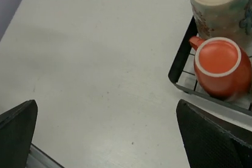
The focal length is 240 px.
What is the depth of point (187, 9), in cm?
49.4
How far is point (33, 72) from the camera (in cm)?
66.6
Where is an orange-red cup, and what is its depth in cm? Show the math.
Position in the image: (221, 67)
Opposite edges: (195, 71), (251, 64)
Size in the image = √((251 - 195)² + (71 - 64)²) = 56 px
Actual size ≈ 7.4 cm
Distance = focal length × actual size / size in the image = 240 × 7.4 / 56 = 31.7 cm
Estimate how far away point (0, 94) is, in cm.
70.4
